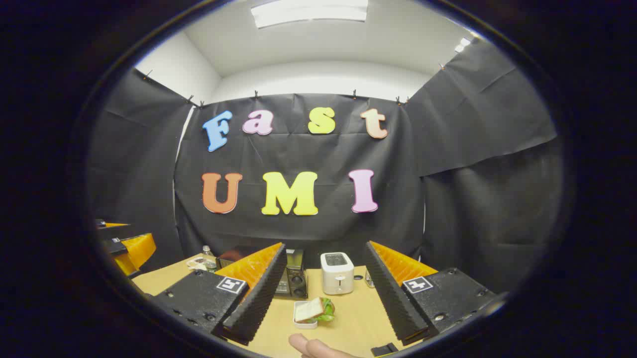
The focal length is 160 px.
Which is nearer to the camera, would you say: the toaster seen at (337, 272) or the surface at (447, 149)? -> The toaster seen at (337, 272).
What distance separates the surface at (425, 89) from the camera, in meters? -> Roughly 0.783 meters from the viewpoint.
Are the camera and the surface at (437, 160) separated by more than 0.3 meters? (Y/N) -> Y.
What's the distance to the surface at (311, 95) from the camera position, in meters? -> 1.102 meters or so.
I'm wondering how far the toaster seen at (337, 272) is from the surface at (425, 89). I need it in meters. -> Estimated: 1.380 meters.
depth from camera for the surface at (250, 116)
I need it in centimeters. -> 102.1 centimeters.
